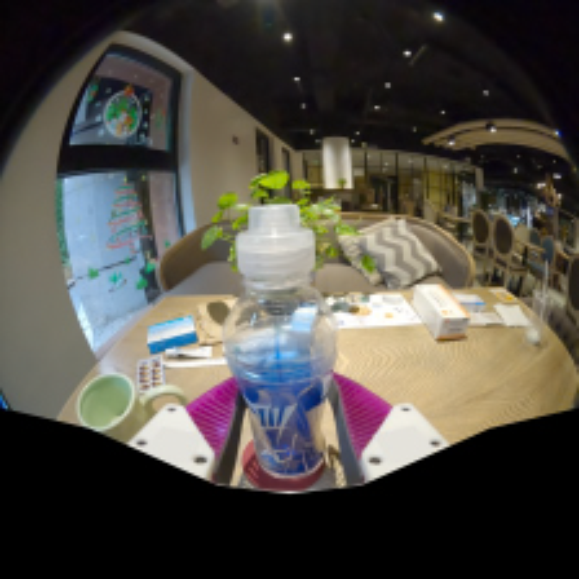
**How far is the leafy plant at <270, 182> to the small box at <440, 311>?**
Straight line: 40.0 cm.

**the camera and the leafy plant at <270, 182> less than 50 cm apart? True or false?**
true

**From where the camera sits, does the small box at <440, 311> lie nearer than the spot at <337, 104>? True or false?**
true

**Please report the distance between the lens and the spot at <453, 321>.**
Approximately 33.9 cm.

